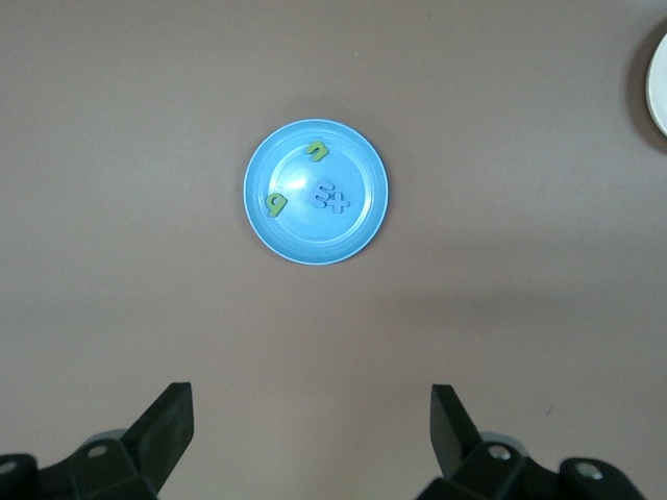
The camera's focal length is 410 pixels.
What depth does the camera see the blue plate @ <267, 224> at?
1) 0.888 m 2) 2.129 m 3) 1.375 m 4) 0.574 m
4) 0.574 m

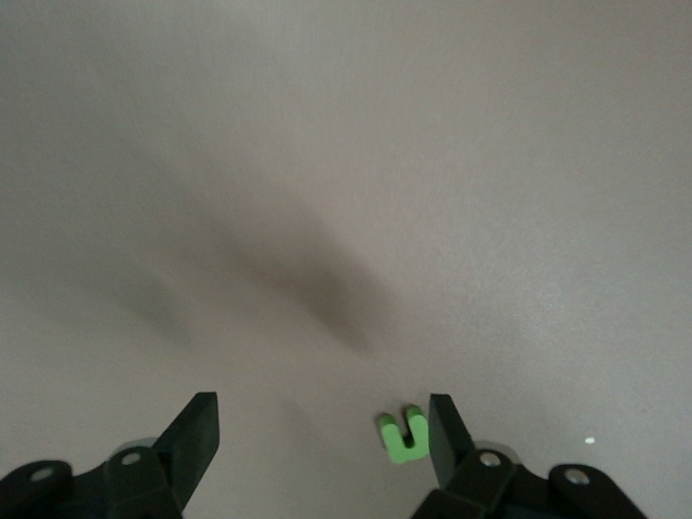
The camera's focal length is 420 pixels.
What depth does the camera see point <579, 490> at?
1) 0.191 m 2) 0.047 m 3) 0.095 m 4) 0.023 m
3) 0.095 m

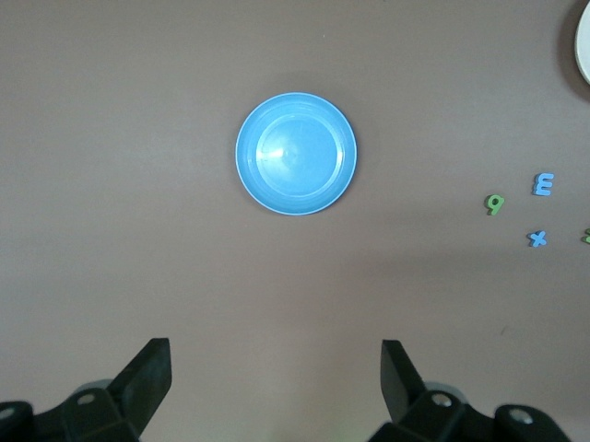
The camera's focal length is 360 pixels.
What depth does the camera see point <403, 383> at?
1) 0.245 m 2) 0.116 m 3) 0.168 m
2) 0.116 m

